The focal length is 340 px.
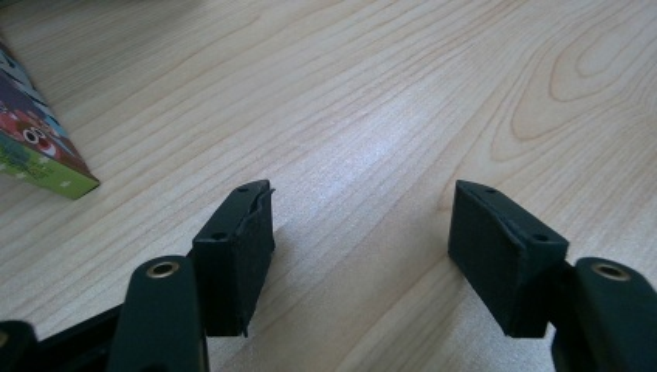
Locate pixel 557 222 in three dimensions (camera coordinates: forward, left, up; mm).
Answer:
(111, -76, -12)

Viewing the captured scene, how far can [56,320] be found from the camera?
9.6 centimetres

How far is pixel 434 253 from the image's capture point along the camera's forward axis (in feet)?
0.348

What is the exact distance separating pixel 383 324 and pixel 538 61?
0.137m

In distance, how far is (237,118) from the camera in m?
0.134

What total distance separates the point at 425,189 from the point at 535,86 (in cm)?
7.6

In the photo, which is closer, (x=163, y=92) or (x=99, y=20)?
(x=163, y=92)

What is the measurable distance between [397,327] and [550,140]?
3.70 inches

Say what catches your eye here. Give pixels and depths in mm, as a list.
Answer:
- colourful book (36, 143): 101 mm

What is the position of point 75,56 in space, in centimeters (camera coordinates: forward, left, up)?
(15.2, 11.6, 6.0)

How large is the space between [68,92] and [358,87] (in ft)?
0.403

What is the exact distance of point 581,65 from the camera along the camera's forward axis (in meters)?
0.150

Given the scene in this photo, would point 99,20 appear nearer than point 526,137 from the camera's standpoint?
No

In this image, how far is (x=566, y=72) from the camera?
14.8 centimetres

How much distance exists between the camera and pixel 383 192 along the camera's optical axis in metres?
0.117

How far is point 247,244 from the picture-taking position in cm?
7.1

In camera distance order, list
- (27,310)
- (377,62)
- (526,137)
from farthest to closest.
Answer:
(377,62), (526,137), (27,310)

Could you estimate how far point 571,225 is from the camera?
111 mm
